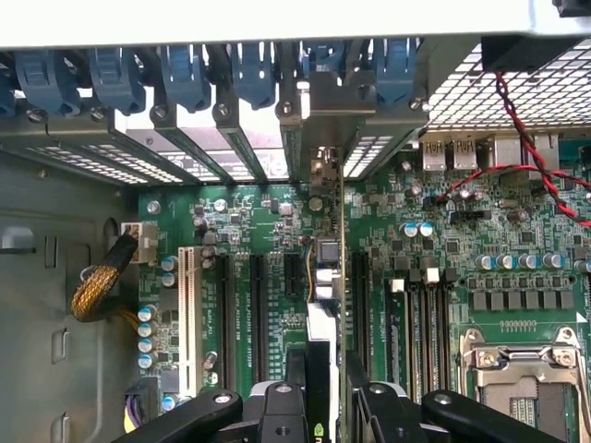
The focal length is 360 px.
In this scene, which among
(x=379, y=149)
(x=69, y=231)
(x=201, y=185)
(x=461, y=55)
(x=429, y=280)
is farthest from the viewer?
(x=201, y=185)

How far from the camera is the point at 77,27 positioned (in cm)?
7.5

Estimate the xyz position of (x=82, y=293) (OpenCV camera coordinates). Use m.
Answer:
(-0.091, 0.029, 0.155)

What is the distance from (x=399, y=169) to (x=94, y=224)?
176 mm

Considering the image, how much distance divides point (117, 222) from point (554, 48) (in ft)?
0.70

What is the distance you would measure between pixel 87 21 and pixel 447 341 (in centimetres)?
22.5

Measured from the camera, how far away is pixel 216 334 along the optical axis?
0.22m

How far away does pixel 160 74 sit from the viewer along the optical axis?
0.11 metres

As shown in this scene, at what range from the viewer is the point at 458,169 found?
8.20 inches

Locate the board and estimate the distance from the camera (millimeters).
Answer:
(268, 231), 224 millimeters

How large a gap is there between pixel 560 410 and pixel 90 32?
11.24 inches

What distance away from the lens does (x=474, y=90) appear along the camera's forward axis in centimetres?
14.2

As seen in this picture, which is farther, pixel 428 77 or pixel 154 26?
pixel 428 77

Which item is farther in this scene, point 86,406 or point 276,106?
point 86,406

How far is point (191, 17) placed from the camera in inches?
2.96

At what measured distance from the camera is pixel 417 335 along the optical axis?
8.56 inches

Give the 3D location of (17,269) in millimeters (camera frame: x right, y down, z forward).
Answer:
(-107, 17, 139)

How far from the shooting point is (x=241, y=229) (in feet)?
0.73
